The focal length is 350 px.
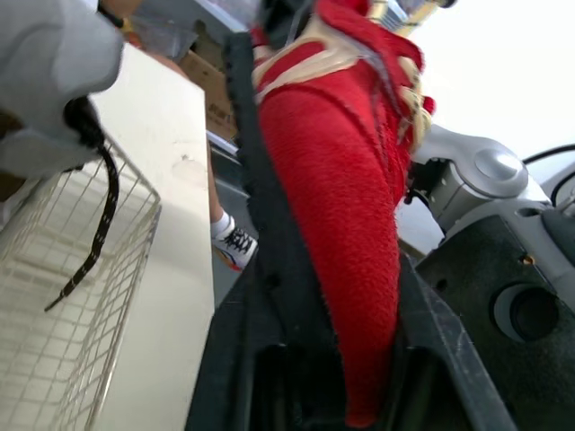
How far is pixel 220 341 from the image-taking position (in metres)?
0.060

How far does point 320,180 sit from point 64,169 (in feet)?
0.433

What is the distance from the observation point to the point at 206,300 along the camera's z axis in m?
0.379

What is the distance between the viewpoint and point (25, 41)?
0.114 metres

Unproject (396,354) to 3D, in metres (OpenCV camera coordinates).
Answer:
(0.019, 0.024, 0.060)

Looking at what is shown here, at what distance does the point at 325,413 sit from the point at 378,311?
22 mm

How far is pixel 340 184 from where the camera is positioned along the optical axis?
66mm

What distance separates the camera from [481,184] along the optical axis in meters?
0.263

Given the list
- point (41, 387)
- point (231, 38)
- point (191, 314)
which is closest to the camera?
point (231, 38)

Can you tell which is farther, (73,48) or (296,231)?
(73,48)

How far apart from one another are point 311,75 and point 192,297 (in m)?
0.323

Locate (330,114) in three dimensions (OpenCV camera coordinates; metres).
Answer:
(0.009, -0.022, 0.077)

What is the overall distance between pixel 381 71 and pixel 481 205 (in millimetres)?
201

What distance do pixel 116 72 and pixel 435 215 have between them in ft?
0.853

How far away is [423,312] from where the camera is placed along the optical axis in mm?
62

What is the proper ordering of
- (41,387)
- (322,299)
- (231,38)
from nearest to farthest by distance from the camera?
1. (322,299)
2. (231,38)
3. (41,387)

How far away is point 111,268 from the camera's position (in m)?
0.319

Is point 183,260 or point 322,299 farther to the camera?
point 183,260

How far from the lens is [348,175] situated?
6.7cm

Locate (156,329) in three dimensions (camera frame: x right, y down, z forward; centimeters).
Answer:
(-11.8, 10.3, 31.6)

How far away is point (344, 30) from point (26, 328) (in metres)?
0.285

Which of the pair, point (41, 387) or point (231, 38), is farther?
point (41, 387)

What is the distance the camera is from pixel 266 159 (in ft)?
0.253
